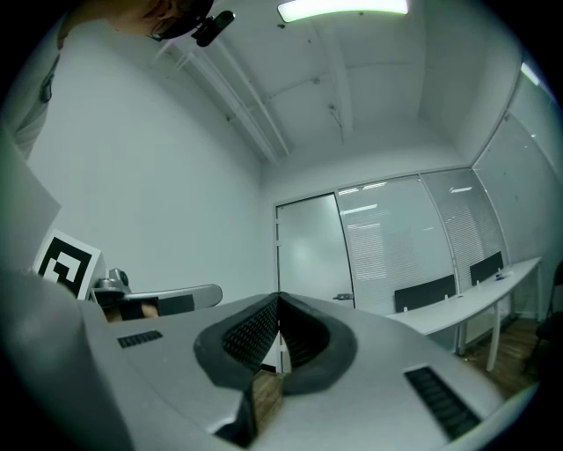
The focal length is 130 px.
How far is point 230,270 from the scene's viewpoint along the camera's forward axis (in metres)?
1.288

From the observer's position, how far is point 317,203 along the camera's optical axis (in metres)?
1.831

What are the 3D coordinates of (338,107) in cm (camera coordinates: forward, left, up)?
(169.3, -95.0, 197.3)

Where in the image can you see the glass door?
(308,255)

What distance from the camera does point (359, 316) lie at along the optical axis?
75 mm

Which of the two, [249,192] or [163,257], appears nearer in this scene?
[163,257]

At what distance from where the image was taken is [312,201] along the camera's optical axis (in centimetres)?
187.4

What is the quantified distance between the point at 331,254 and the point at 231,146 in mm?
2023

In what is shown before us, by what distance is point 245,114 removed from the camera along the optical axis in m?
1.510

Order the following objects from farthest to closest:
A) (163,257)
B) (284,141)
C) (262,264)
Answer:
(284,141), (262,264), (163,257)

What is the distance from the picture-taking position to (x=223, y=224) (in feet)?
4.409

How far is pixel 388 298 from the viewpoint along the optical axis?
3.567ft

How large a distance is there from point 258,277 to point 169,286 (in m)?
1.134

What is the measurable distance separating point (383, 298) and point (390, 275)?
25.8 centimetres

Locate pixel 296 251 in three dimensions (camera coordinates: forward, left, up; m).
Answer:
(1.720, -0.192, -0.336)

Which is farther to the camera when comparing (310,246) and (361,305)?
(310,246)

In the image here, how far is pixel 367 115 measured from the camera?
70.26 inches

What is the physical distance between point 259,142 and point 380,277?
251.1 centimetres

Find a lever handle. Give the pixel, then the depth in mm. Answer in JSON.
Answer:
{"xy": [344, 298], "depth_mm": 1284}
